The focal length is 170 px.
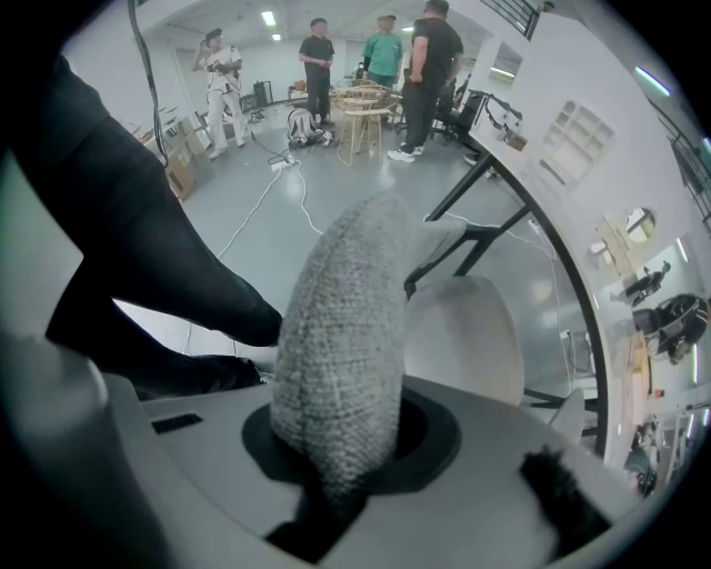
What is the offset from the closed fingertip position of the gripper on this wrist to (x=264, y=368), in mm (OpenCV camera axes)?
(-445, 367, 617)

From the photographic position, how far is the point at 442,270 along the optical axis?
1.016 metres

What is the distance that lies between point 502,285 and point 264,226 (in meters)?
1.789

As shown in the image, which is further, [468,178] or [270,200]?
[270,200]

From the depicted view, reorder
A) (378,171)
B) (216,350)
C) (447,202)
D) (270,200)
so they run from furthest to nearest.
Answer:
(378,171) > (270,200) > (216,350) > (447,202)

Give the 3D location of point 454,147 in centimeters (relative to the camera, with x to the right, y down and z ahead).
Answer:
(166.5, -230.1, 210.7)

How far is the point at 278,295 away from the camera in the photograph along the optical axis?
0.880m

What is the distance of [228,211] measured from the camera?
3.744ft

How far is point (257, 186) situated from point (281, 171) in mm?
290

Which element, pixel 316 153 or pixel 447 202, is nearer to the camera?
pixel 447 202

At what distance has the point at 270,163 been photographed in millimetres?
1468

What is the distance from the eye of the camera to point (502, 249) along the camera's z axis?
1.159 metres

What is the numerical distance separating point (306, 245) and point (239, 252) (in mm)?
464

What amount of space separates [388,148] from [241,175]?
1.736 meters

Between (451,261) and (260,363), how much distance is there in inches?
51.39

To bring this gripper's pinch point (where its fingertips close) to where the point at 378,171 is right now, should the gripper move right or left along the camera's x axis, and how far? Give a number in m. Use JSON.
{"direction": "right", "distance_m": 0.225}

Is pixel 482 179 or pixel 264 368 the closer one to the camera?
pixel 264 368

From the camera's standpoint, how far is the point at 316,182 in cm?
131.6

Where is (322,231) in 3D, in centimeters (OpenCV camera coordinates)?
(-22.1, -34.9, 107.8)

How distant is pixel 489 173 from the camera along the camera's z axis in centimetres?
175.8

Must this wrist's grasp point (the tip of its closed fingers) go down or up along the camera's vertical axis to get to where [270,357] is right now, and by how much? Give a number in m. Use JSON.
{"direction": "down", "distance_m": 0.318}

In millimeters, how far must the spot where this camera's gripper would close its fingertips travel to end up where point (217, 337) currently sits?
1044

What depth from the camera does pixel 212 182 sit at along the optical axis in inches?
53.08

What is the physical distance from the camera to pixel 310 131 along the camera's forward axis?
1634 mm

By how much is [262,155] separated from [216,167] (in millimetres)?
671

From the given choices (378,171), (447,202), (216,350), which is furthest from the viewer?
(378,171)

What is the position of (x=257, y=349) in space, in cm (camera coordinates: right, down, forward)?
(-51.0, 33.9, 76.2)
